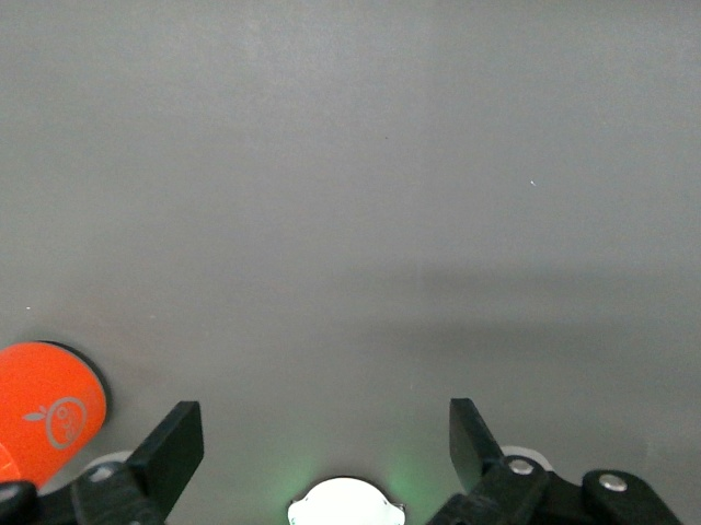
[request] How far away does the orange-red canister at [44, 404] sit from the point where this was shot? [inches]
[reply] 21.2
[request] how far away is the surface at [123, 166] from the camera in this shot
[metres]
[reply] 0.556
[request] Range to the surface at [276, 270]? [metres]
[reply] 0.583
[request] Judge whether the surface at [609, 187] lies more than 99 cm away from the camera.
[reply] Nope.
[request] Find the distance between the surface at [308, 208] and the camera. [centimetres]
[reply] 55.7
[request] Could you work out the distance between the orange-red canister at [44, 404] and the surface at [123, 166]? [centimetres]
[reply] 32.2
